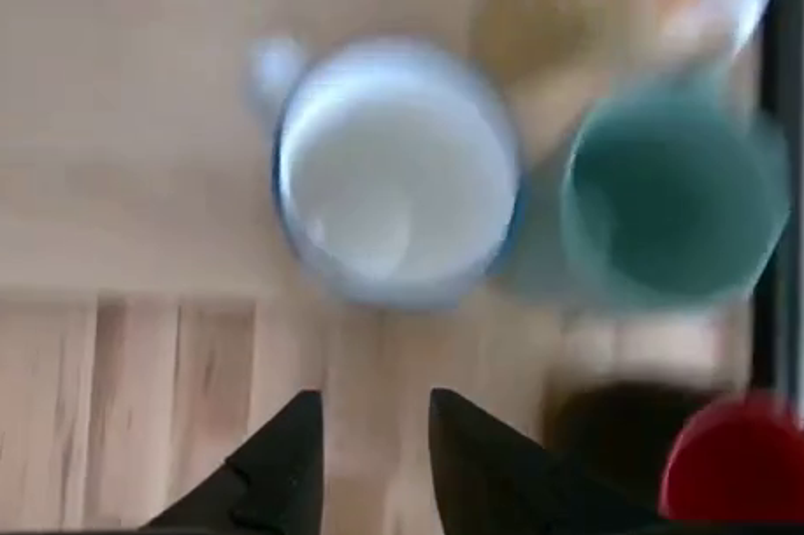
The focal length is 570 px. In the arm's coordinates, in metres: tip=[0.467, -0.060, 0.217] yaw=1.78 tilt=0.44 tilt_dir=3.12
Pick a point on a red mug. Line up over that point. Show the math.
Red mug: pixel (731, 463)
Spot straight below the gripper: (303, 377)
Error right in the picture: about 0.209 m
Error up in the picture: about -0.040 m
Picture right, in the arm's axes = (cos(yaw), sin(yaw)) = (cos(1.78), sin(1.78)) = (-0.208, 0.978)
Picture up, in the arm's axes = (-sin(yaw), cos(yaw)) = (-0.978, -0.208)
Move = error right * picture right + error up * picture up = 0.209 * (-0.208, 0.978) + (-0.040) * (-0.978, -0.208) = (-0.004, 0.213) m
Target = tip + move = (0.467, -0.060) + (-0.004, 0.213) = (0.463, 0.153) m
Distance to move = sqrt((-0.004)^2 + 0.213^2) = 0.213 m
Lined up before moving (within 0.02 m)? 0.213 >= 0.02, so no
